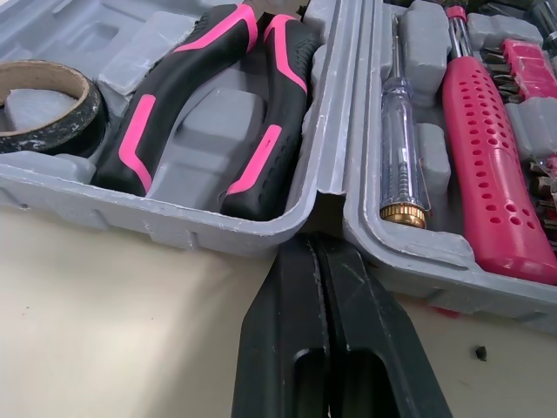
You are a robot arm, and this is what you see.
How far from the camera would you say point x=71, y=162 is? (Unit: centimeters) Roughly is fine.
8 centimeters
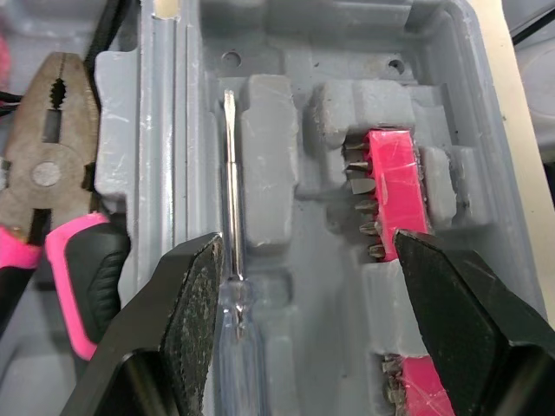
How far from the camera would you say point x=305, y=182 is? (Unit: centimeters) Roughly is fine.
13 centimeters
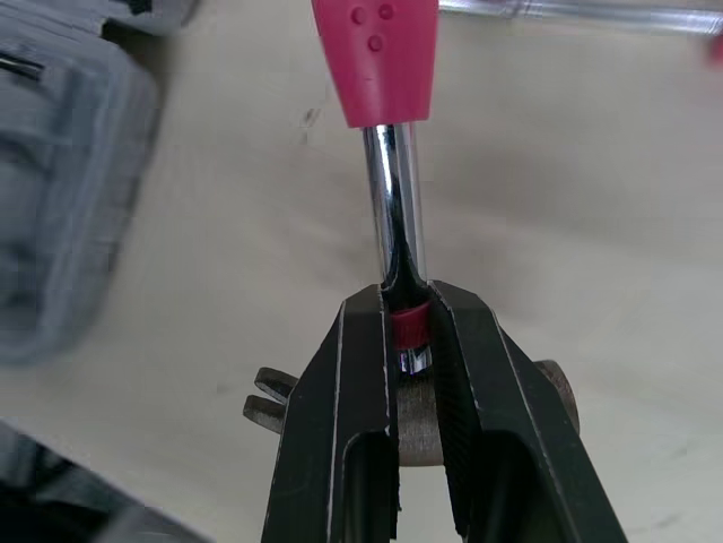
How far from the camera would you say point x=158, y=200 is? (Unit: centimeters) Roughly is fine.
17 centimeters
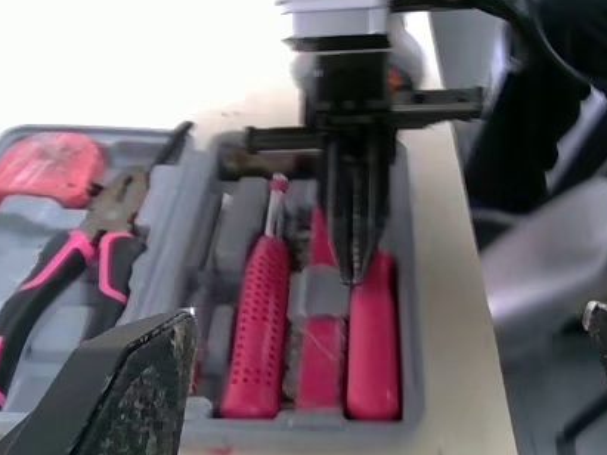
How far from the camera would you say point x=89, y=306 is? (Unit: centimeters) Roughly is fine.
28 centimeters
